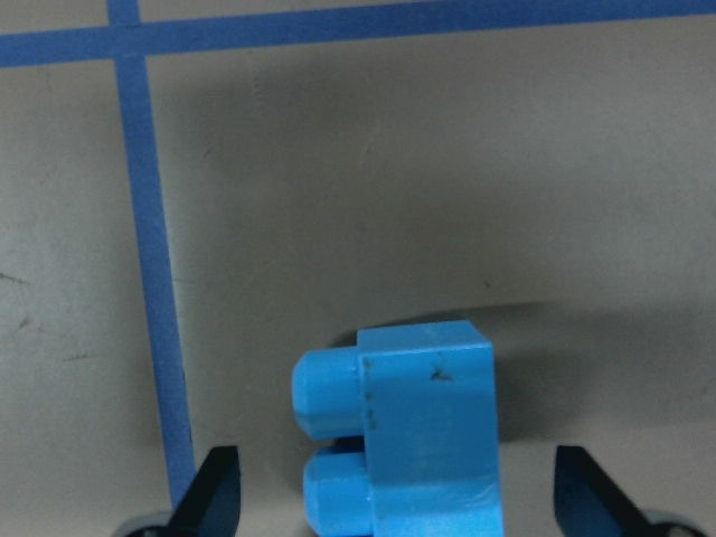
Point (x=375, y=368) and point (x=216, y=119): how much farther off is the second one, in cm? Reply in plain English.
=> Roughly 2.4 cm farther from the camera.
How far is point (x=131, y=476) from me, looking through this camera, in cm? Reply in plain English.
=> About 18.5 cm from the camera.
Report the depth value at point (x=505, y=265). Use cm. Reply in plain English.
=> Approximately 17.5 cm.
